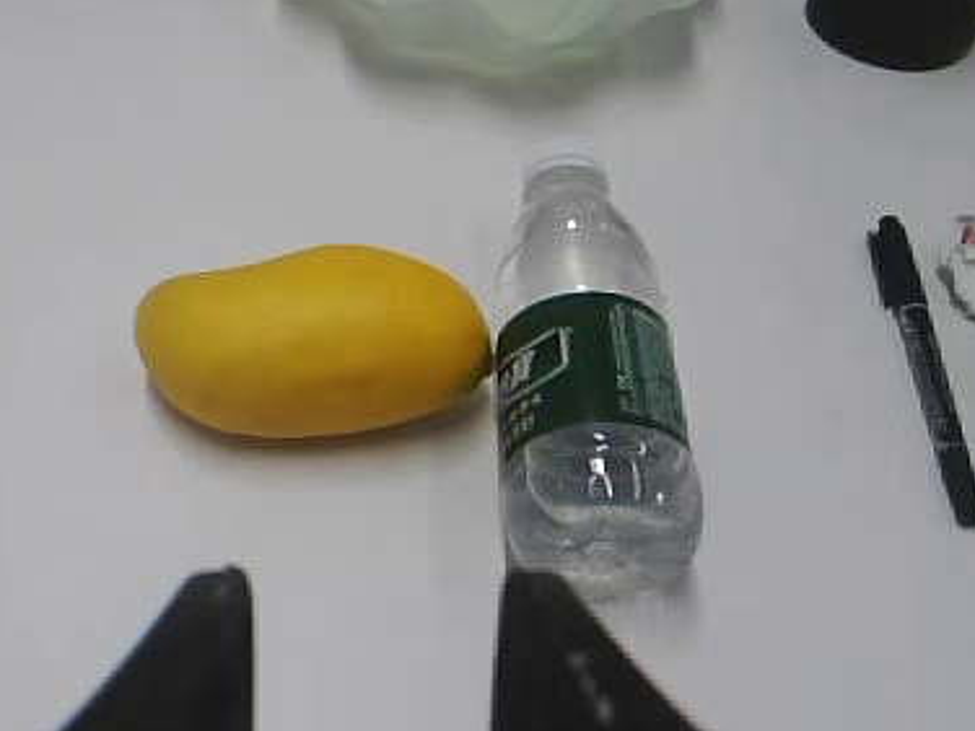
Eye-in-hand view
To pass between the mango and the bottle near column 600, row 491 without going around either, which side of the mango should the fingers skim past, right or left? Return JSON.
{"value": "right"}
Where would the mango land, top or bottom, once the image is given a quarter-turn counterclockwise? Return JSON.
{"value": "bottom"}
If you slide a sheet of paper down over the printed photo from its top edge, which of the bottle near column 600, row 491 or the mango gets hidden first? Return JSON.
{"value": "the mango"}
